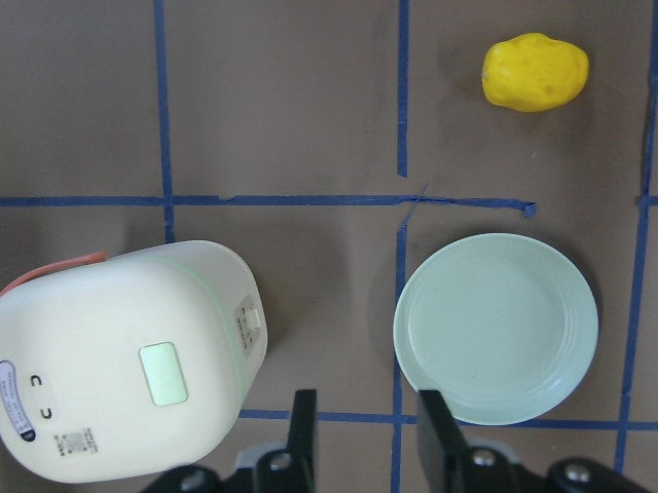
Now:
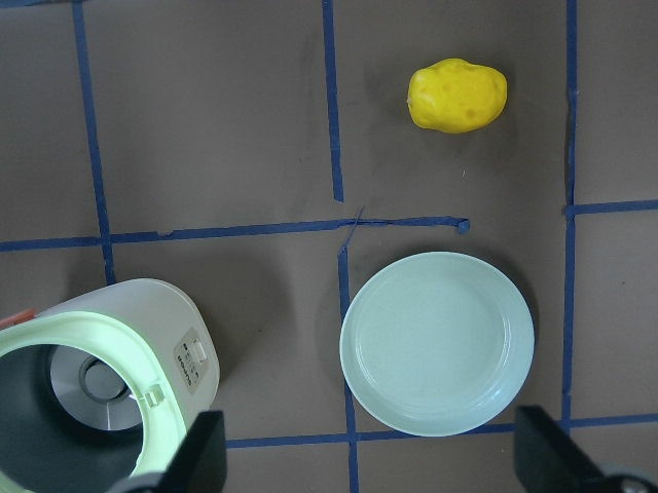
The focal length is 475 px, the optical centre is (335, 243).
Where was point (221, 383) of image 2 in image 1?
[268, 352]
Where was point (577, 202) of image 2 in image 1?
[652, 193]
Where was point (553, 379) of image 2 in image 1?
[613, 377]
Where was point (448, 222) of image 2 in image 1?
[514, 205]
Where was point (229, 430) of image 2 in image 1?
[277, 400]
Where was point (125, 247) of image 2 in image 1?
[186, 209]
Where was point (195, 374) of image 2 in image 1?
[250, 339]
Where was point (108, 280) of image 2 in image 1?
[167, 240]
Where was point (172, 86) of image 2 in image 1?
[244, 52]
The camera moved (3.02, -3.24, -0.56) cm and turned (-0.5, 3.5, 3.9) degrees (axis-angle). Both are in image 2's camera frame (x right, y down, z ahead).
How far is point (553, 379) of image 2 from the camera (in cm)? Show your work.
In image 1: (613, 377)
Lens distortion: small
Without the rotation = (613, 377) rotated by (0.5, -3.5, -3.9) degrees = (583, 351)
Parallax in x = 583 - 553 = 30 px
Pixels from centre = 583 - 335 = 248 px
Depth = (focal length * move right - pixels from centre * move ahead) / parallax = (475 * 3.02 - 248 * (-0.56)) / 30 = (1434.5 - (-138.88)) / 30 = 1573.38 / 30 = 52.4 cm
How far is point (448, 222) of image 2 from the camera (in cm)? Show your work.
In image 1: (514, 205)
Lens distortion: small
Without the rotation = (514, 205) rotated by (0.5, -3.5, -3.9) degrees = (479, 191)
Parallax in x = 479 - 448 = 31 px
Pixels from centre = 479 - 335 = 144 px
Depth = (focal length * move right - pixels from centre * move ahead) / parallax = (475 * 3.02 - 144 * (-0.56)) / 31 = (1434.5 - (-80.64)) / 31 = 1515.14 / 31 = 48.9 cm
